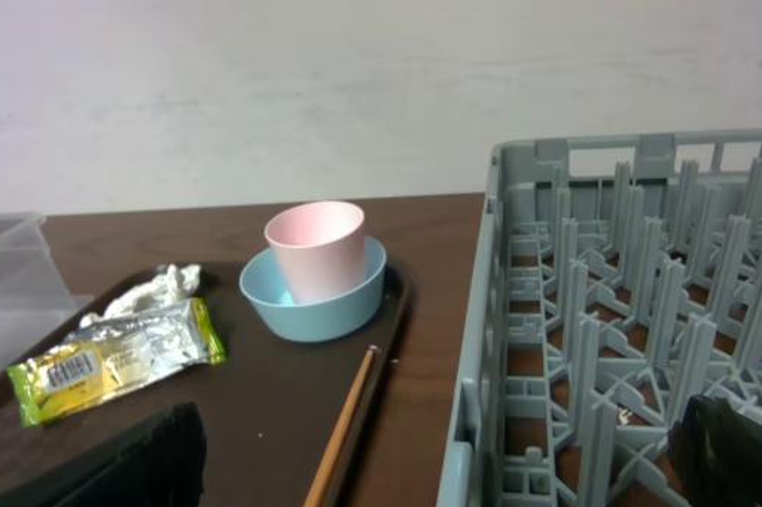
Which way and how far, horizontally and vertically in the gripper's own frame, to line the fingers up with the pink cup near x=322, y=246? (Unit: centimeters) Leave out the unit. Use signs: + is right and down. -7.9, 5.7
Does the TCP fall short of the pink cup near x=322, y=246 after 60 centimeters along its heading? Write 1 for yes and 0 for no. 0
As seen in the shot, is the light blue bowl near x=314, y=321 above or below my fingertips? above
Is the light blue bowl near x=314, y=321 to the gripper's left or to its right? left
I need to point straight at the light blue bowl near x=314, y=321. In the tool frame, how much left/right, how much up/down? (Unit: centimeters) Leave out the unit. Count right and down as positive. -8.9, 11.7
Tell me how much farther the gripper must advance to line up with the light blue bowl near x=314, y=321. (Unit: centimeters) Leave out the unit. 23.8
